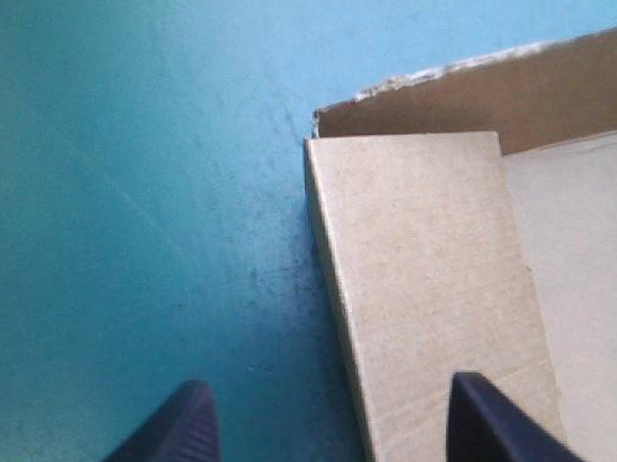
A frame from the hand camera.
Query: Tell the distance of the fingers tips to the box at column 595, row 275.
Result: Right now, the box is 23.9 cm from the gripper tips.
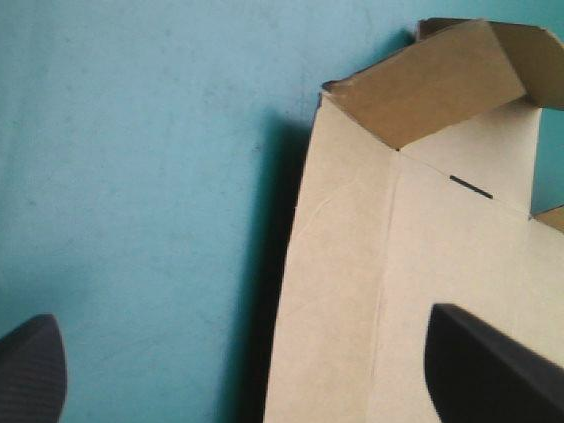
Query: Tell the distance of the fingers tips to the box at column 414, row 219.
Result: Right now, the box is 26.6 cm from the gripper tips.
